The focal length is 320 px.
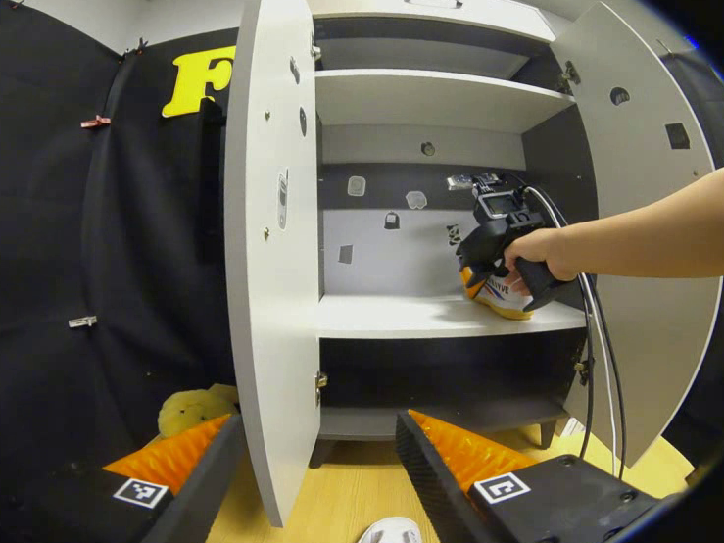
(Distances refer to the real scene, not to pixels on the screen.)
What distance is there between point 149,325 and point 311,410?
0.750 metres

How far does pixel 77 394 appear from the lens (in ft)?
1.864

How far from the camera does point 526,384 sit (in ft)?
1.772

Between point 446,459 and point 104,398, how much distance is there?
3.609ft

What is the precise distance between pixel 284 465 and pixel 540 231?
419 millimetres

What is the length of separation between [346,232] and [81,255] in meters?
0.793

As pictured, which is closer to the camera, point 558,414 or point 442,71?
point 558,414

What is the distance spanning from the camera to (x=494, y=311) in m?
0.516

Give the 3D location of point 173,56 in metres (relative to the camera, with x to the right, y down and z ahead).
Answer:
(-0.592, -0.840, 0.670)

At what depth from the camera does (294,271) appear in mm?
293

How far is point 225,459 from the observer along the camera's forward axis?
105mm

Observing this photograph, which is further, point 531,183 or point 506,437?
point 531,183

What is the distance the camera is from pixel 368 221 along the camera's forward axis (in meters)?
0.693

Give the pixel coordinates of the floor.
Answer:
(314,532)

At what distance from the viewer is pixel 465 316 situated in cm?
50.2

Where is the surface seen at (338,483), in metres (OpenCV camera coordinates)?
(-0.022, 0.409, 0.418)

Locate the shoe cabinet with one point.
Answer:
(442, 101)

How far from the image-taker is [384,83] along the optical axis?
44.4 cm

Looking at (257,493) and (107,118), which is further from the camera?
(107,118)
